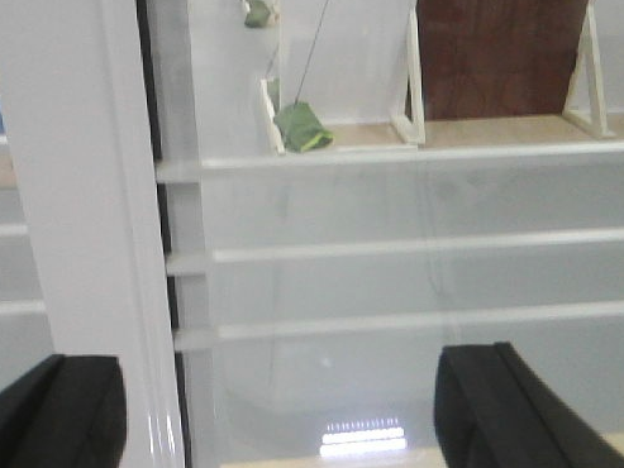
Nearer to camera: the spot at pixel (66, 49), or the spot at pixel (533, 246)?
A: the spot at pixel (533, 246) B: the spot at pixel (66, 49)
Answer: B
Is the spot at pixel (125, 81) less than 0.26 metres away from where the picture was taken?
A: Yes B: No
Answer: B
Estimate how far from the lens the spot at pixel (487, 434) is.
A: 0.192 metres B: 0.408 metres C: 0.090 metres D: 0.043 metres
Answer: C
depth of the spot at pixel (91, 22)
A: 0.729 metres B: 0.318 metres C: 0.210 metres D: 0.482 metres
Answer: B
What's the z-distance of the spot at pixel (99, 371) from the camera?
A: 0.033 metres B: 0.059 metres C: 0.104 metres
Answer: C
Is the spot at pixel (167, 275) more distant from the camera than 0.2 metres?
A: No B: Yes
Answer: B
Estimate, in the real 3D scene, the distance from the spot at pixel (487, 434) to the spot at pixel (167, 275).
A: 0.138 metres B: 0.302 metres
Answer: B
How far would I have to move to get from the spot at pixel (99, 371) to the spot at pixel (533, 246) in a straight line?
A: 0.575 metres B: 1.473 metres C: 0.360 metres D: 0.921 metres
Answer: C
